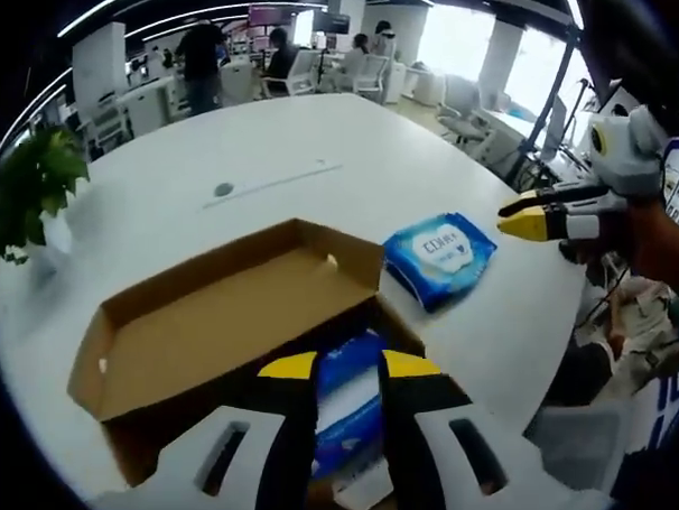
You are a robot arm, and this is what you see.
Distance of the point at (370,84) relative to the point at (334,56) in m?
Answer:
0.97 m.
How far off is the point at (312,75) from the point at (424,183) in m?
Answer:
2.53 m.
is the point at (351,247) behind the point at (424,183) depth-wise
Yes or no?
Answer:
No.
Report the depth value at the point at (334,56). I need it in m.
Answer:
2.62 m.
Give me the range from the camera to the point at (305,76). I need it in m.
Answer:
2.02 m.
Measure the point at (502,381) to the point at (305,76), straight line. I need it in m.
Answer:
2.82 m.
For this photo, is the point at (502,381) or the point at (370,84) closer to the camera?
Answer:
The point at (502,381).
